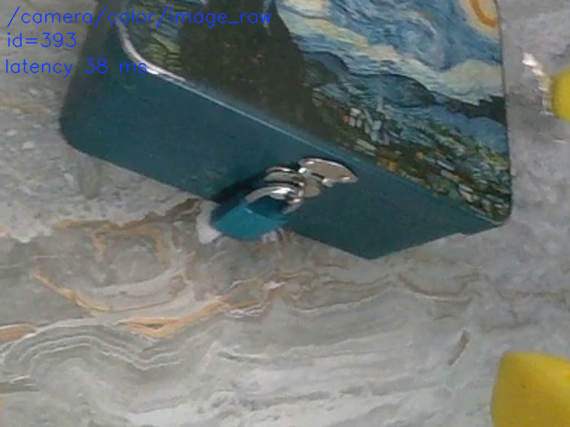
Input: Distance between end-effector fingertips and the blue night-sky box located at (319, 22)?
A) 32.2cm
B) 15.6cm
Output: B
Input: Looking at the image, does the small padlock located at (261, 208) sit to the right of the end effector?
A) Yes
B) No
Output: A
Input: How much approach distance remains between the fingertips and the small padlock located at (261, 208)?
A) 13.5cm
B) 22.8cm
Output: A
